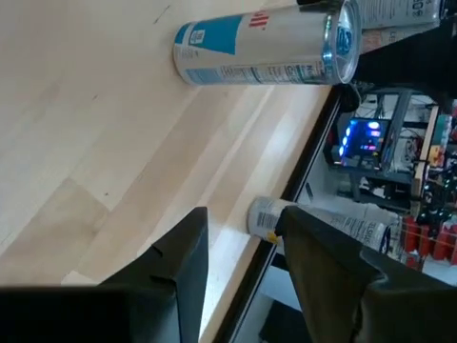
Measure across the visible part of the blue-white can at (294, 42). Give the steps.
Actual size: about 13.9 cm
Endpoints: (174, 42), (360, 42)
Apparent size = 360 - 174 = 186 px
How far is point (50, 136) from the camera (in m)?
0.193
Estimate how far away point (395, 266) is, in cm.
6.5
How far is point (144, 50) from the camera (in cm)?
23.7
